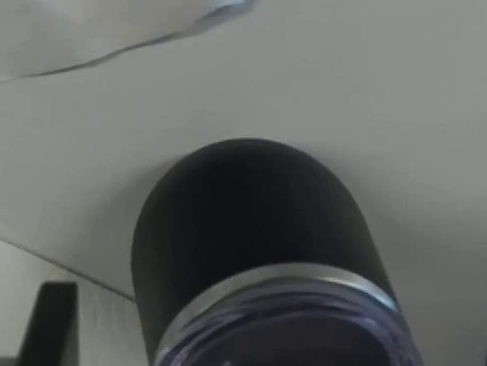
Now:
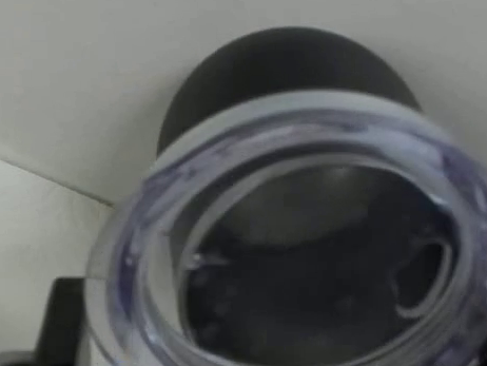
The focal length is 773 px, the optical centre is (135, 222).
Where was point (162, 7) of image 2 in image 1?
[167, 122]
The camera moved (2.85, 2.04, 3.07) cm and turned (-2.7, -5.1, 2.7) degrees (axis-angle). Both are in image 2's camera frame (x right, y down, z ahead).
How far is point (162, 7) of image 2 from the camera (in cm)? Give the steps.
Same point in image 1: (167, 122)
Lens distortion: small
With the camera's turn undone = (167, 122) rotated by (2.7, 5.1, -2.7) degrees = (231, 81)
Parallax in y = 81 - 7 = 74 px
Pixels from centre = 81 - 222 = -141 px
Depth = (focal length * move down - pixels from centre * move ahead) / parallax = (773 * 2.04 - (-141) * 3.07) / 74 = (1576.92 - (-432.87)) / 74 = 2009.79 / 74 = 27.2 cm
